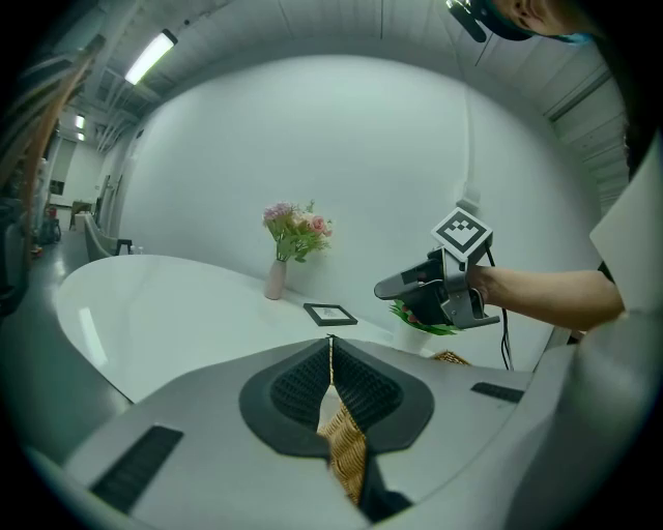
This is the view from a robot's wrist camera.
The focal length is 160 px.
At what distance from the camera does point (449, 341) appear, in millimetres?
540

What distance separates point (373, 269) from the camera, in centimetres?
57.5

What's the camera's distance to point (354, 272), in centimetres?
58.5

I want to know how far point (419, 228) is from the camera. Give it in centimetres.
54.3

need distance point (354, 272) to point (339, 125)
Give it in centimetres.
65.3

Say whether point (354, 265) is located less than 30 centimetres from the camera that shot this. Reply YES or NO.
NO

